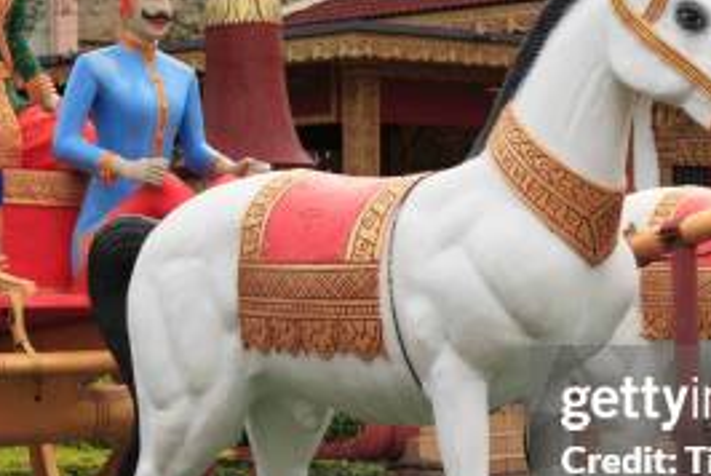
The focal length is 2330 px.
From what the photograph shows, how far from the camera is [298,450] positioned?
6829mm

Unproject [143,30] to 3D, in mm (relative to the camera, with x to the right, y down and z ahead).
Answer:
(-693, -676, 7604)

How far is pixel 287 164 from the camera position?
32.6ft

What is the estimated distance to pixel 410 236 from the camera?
6.02 metres

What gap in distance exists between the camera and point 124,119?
7561 millimetres

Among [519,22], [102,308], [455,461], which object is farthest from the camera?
[519,22]

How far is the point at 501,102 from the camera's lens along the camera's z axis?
6.13 metres

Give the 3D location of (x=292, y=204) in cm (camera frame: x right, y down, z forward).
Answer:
(-17, -9, 644)

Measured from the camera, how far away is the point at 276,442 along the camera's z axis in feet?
22.4

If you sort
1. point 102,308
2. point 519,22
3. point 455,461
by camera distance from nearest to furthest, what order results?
point 455,461 → point 102,308 → point 519,22

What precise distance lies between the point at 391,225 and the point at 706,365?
5.87 ft

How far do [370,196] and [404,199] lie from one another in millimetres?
165

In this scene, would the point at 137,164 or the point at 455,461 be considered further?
the point at 137,164

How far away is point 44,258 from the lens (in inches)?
306

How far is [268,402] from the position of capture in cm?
676

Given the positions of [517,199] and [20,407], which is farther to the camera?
[20,407]

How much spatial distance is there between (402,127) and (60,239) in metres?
11.1

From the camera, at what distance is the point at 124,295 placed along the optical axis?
6992 mm

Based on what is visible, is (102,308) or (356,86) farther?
(356,86)

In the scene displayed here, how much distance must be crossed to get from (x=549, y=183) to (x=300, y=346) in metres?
0.88

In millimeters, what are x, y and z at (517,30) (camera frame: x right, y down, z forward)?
(1141, -1461, 16413)

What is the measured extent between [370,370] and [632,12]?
117 cm

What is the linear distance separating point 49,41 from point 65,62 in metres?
10.5
